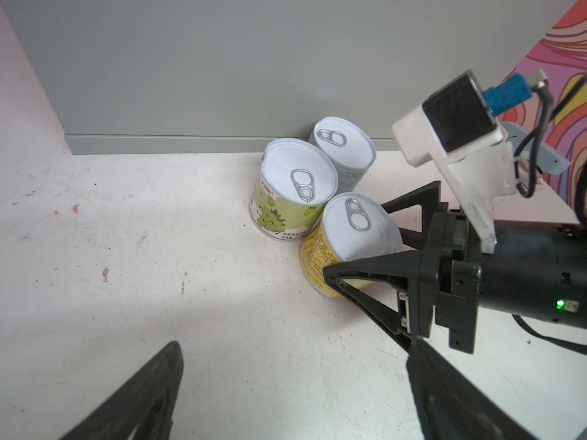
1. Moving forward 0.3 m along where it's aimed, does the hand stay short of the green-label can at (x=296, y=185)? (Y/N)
N
